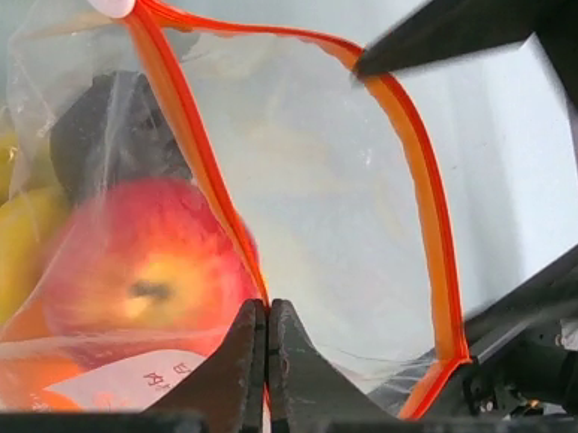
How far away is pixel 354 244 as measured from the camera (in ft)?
1.653

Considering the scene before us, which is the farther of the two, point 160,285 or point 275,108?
point 275,108

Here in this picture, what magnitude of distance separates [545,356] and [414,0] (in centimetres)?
40.2

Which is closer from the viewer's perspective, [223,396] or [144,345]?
[223,396]

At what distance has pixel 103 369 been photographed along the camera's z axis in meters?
0.184

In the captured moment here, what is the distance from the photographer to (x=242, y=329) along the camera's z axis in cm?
12.1

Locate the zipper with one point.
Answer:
[406, 135]

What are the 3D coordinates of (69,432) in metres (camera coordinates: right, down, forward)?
(-0.013, 0.013, 0.033)

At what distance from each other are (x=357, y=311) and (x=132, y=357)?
0.350 metres

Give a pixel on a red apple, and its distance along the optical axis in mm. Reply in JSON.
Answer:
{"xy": [142, 275], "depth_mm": 188}

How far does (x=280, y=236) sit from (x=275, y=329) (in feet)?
1.101

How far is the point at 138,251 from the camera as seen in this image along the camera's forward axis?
191mm

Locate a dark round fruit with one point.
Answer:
[114,135]

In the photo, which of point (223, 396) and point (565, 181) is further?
point (565, 181)

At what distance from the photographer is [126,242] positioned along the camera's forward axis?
192mm

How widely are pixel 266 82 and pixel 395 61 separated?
214 mm

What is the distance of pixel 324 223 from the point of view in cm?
48.2

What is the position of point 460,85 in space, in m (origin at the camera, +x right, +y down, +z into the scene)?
(0.181, -0.138, 0.627)

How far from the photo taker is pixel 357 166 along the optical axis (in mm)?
490

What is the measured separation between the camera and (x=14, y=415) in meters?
0.034
